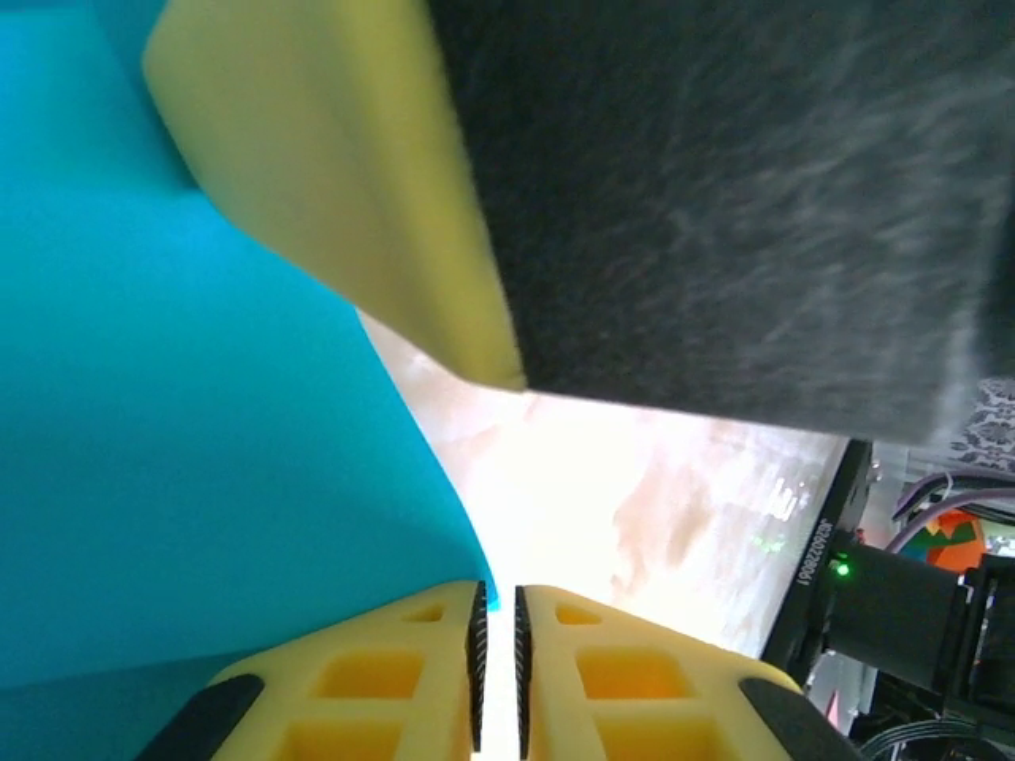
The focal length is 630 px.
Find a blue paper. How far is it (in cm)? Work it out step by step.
Location: (224, 484)
Endpoints: (144, 98), (248, 649)
Span in pixels = √((248 - 144)² + (649 - 98)²) = 561 px
Real span ≈ 5.7 cm
Depth = focal length × real span / span in pixels = 630 × 5.7 / 561 = 6.4 cm
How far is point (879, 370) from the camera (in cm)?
4.2
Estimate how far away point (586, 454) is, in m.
0.134
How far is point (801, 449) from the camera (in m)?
0.286
